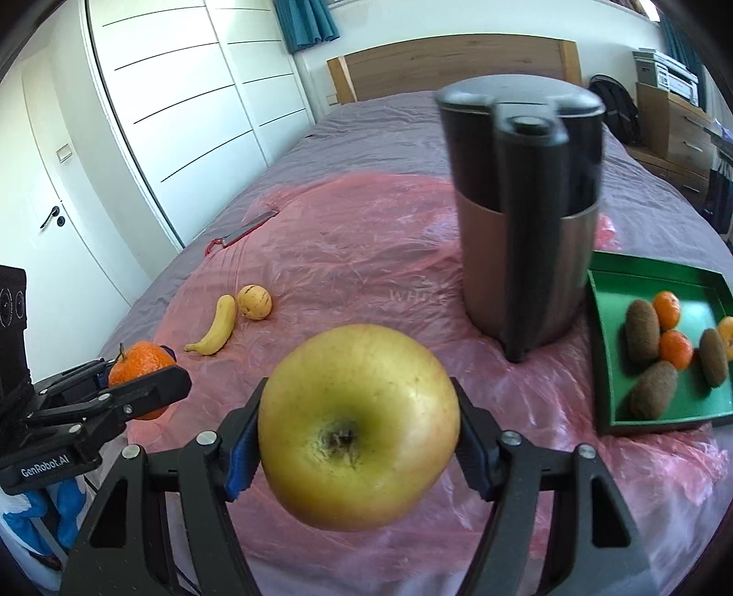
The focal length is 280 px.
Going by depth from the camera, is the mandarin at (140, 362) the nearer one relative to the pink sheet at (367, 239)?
yes

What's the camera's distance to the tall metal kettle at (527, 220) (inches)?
Estimated at 4.1 in.

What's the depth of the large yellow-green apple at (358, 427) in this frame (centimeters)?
I'd say 7.1 cm.

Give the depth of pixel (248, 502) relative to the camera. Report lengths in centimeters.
The camera is 19.4 cm from pixel (248, 502).

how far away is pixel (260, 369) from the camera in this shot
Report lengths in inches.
About 12.3 in from the camera.

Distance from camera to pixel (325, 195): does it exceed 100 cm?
no

